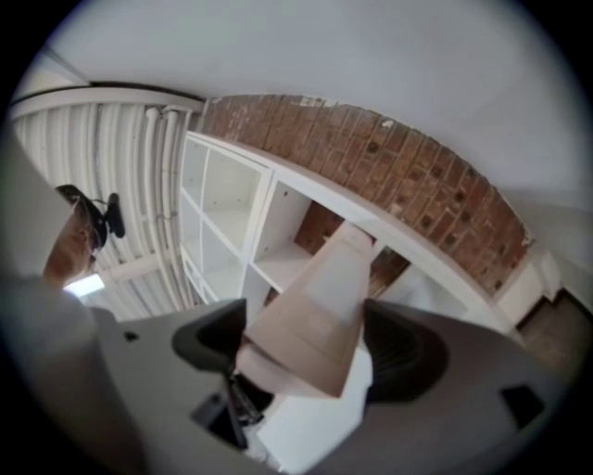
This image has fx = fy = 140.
At what distance from the camera does pixel (272, 234) appear? Give it in mm.

approximately 395 millimeters

Kindly provide the distance between pixel (272, 234) and pixel (385, 251). Give it in mm.

approximately 416 millimeters

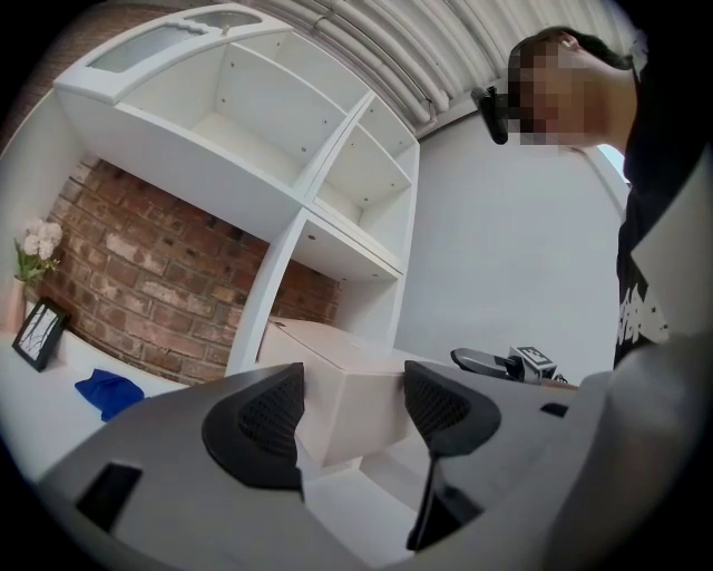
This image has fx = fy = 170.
At what distance from the camera does pixel (318, 259) appear? Give it in mm.

approximately 402 millimeters

Kindly provide the distance between pixel (318, 259) and pixel (341, 184). Give it in mm.

approximately 332 millimeters

